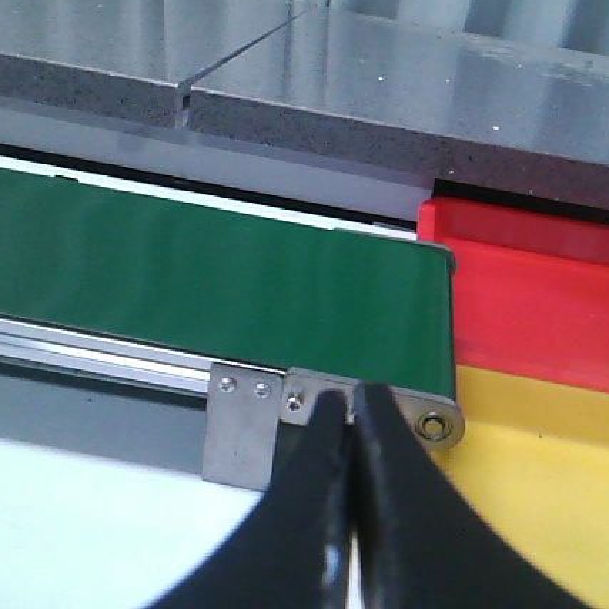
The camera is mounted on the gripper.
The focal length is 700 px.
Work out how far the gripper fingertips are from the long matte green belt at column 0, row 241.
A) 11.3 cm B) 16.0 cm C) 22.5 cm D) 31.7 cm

D

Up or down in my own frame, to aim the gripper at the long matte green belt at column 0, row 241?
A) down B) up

A

